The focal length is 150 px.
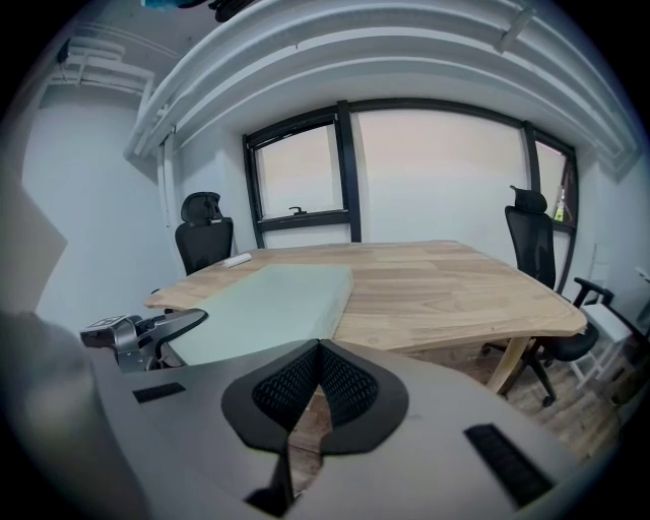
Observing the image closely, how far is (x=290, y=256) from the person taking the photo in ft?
2.392

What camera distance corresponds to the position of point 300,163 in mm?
1106

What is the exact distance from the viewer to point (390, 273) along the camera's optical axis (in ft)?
1.368

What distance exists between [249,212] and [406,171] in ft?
4.331

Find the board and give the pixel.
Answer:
[258, 305]

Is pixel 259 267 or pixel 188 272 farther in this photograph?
pixel 188 272

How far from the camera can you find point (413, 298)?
289 millimetres

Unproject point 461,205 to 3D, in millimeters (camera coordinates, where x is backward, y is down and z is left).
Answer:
(-871, -420, -1019)

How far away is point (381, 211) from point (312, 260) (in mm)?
740

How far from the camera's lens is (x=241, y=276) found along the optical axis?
1.745ft

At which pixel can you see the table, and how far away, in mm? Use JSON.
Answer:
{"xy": [437, 280], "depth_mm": 340}

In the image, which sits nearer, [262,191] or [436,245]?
[436,245]

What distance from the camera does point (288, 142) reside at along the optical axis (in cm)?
106.6

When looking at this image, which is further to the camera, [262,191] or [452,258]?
[262,191]

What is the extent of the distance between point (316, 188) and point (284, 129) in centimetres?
58.0

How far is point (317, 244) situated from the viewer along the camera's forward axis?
1273 mm

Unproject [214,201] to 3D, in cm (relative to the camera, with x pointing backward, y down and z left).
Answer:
(-82.6, -38.9, 69.1)

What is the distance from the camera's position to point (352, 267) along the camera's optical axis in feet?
1.646

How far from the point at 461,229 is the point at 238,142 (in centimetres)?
196.7
